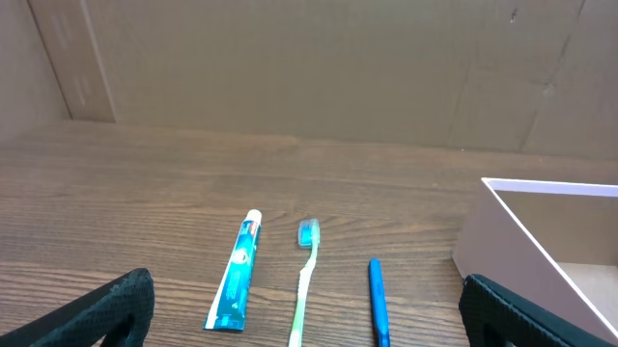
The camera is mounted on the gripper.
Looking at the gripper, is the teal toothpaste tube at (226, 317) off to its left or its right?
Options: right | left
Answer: left
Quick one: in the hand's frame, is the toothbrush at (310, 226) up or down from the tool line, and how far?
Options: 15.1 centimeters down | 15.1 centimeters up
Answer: 15.1 centimeters down
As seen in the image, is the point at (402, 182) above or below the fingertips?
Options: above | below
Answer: above
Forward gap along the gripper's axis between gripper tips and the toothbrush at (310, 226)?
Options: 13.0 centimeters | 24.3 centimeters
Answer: 24.3 centimeters
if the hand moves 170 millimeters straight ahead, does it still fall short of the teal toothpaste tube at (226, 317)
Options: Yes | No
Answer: No
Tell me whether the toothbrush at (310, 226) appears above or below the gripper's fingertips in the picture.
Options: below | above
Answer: above
